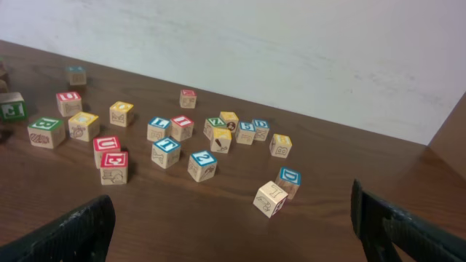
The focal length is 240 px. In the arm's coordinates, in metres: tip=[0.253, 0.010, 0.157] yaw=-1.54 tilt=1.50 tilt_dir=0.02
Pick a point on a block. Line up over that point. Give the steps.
Block: pixel (271, 196)
Where the gripper would land: below the picture
Offset right in the picture ≈ 0.080 m
Offset up in the picture ≈ 0.161 m
Picture right, in the arm's axes = (cos(yaw), sin(yaw)) = (cos(-1.54), sin(-1.54)) = (0.031, -1.000)
Picture up, in the arm's axes = (-sin(yaw), cos(yaw)) = (1.000, 0.031)
Move = offset right × picture right + offset up × picture up = 0.080 × (0.031, -1.000) + 0.161 × (1.000, 0.031) = (0.163, -0.075) m
New position = tip + move = (0.253, 0.010) + (0.163, -0.075) = (0.416, -0.065) m
Distance to move = √(0.163² + (-0.075)²) = 0.179 m
Lined up before moving (within 0.02 m)? 0.179 ≥ 0.02, so no
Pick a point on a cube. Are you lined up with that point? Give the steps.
Cube: pixel (202, 161)
Where the gripper would land: below the picture
Offset right in the picture ≈ -0.015 m
Offset up in the picture ≈ 0.204 m
Picture right, in the arm's axes = (cos(yaw), sin(yaw)) = (cos(-1.54), sin(-1.54)) = (0.031, -1.000)
Picture up, in the arm's axes = (-sin(yaw), cos(yaw)) = (1.000, 0.031)
Move = offset right × picture right + offset up × picture up = -0.015 × (0.031, -1.000) + 0.204 × (1.000, 0.031) = (0.204, 0.021) m
New position = tip + move = (0.253, 0.010) + (0.204, 0.021) = (0.457, 0.031) m
Distance to move = √(0.204² + 0.021²) = 0.205 m
Lined up (within 0.02 m)? 0.205 ≥ 0.02, so no
